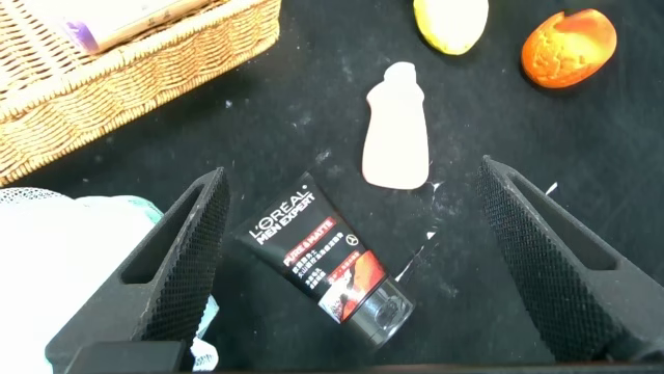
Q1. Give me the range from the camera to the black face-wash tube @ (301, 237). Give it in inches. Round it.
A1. 9in

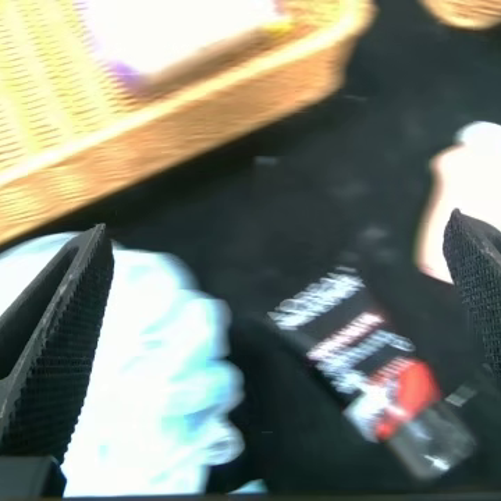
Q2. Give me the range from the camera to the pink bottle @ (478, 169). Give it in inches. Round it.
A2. 12in

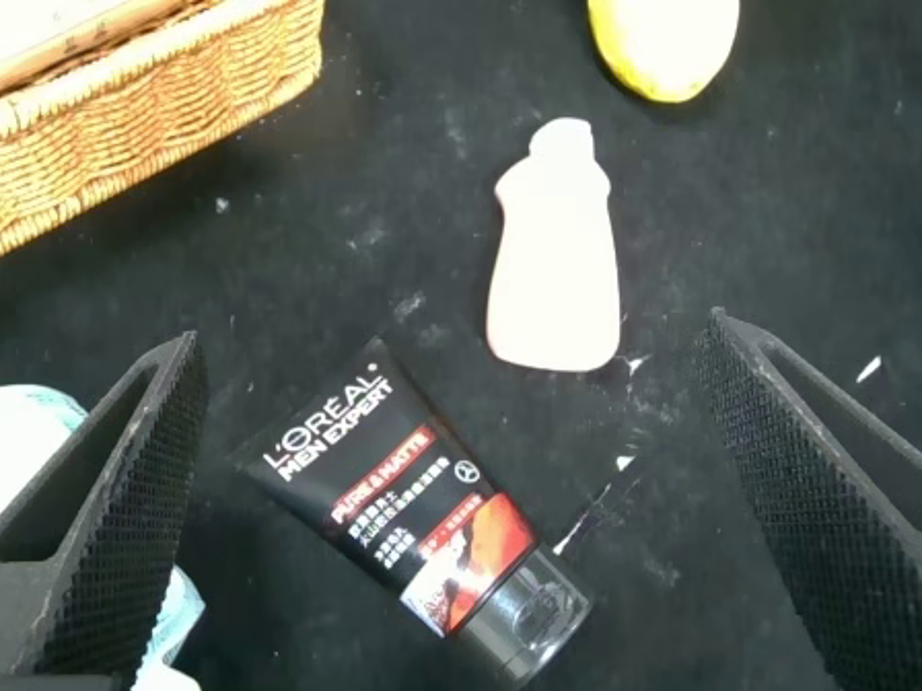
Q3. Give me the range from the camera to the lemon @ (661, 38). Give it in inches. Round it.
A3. 12in

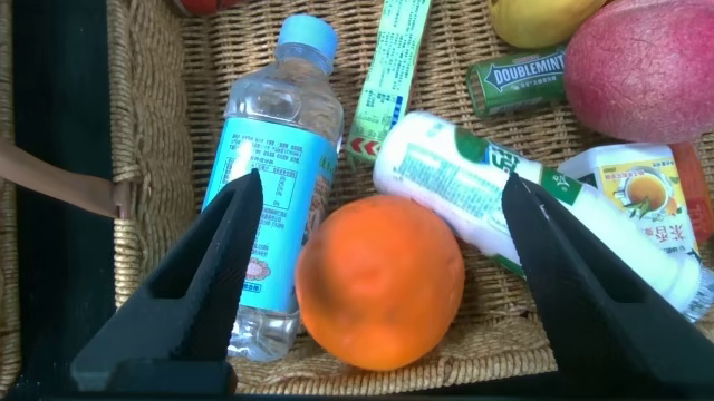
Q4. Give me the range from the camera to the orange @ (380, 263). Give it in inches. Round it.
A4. 6in

